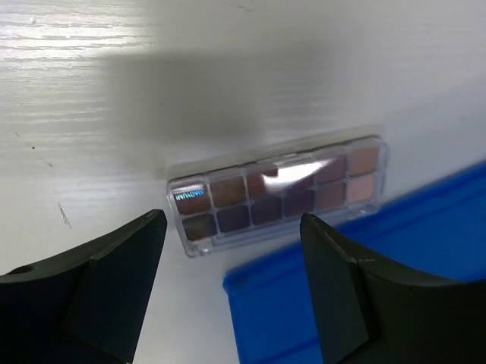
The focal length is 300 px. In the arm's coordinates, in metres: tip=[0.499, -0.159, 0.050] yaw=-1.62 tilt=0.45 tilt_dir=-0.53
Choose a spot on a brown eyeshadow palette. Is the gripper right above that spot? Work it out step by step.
Brown eyeshadow palette: pixel (255, 201)
Spot straight below the gripper: (222, 193)
Gap right in the image ≈ 0.019 m
Gap up in the image ≈ -0.007 m
Image right, in the arm's axes = (cos(yaw), sin(yaw)) = (cos(-1.62), sin(-1.62)) = (-0.049, -0.999)
Image up, in the arm's axes = (-sin(yaw), cos(yaw)) = (0.999, -0.049)
Move = gap right × image right + gap up × image up = 0.019 × (-0.049, -0.999) + (-0.007) × (0.999, -0.049) = (-0.008, -0.019) m
Goal = tip + move = (0.499, -0.159) + (-0.008, -0.019) = (0.491, -0.178) m
Distance to move = √((-0.008)² + (-0.019)²) = 0.021 m
Lined up (within 0.02 m)? 0.021 ≥ 0.02, so no
